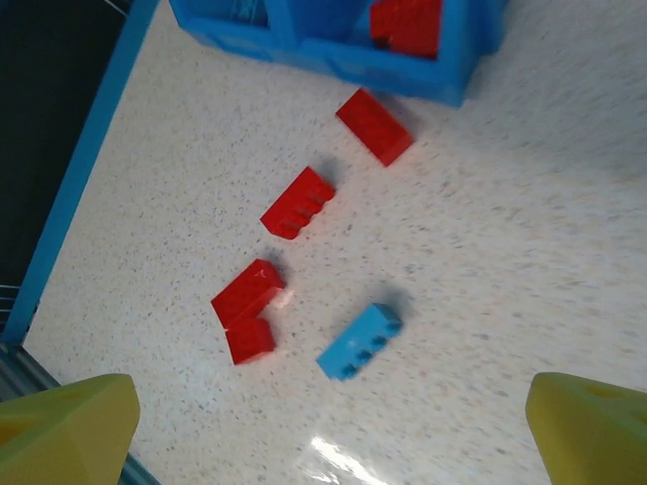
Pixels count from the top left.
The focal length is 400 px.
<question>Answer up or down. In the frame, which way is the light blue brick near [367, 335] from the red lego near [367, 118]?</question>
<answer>Down.</answer>
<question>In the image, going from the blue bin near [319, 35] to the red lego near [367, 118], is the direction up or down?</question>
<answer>Down.</answer>
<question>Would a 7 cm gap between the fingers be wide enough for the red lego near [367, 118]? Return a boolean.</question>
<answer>True</answer>
